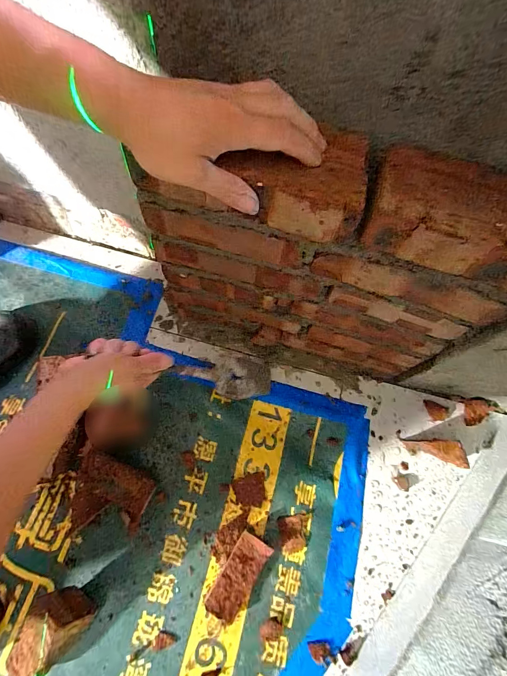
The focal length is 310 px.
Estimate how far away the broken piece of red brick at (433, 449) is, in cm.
50.1
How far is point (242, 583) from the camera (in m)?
0.428
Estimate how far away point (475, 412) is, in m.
0.539
